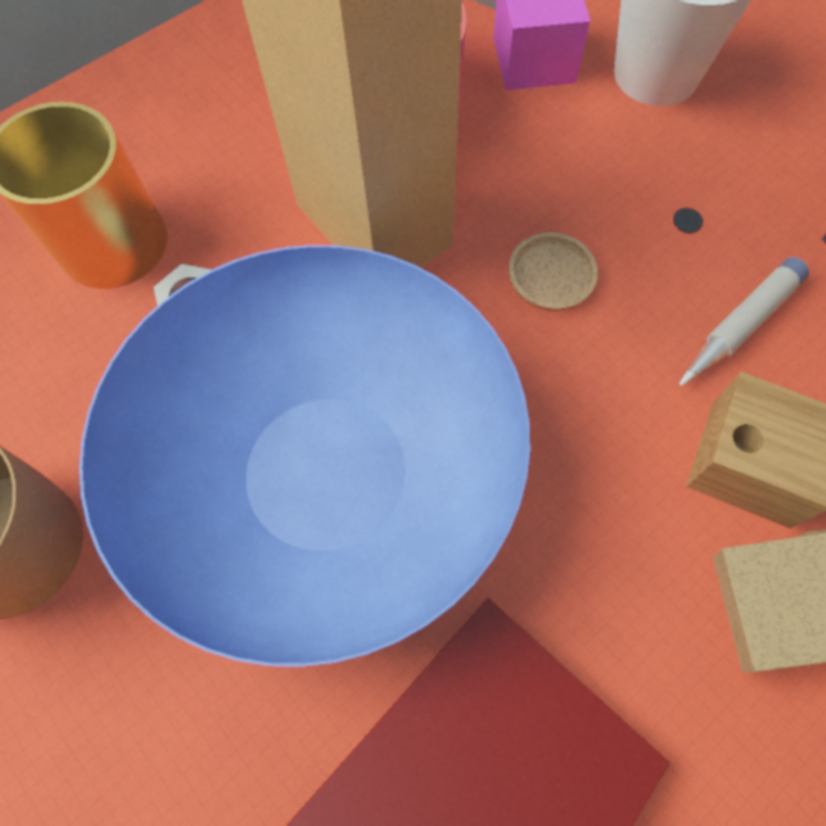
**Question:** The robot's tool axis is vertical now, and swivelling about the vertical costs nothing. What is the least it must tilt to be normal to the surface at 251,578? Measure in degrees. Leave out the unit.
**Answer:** 34

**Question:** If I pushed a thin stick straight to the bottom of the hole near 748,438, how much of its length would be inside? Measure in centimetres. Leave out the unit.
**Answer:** 2.5

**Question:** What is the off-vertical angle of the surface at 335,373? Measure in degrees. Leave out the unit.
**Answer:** 60

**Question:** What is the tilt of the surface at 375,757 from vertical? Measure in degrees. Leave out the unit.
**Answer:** 75

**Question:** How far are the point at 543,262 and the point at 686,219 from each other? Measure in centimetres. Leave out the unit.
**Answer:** 10.5

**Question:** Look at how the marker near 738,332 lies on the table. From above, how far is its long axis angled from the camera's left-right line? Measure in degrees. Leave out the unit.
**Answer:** 43

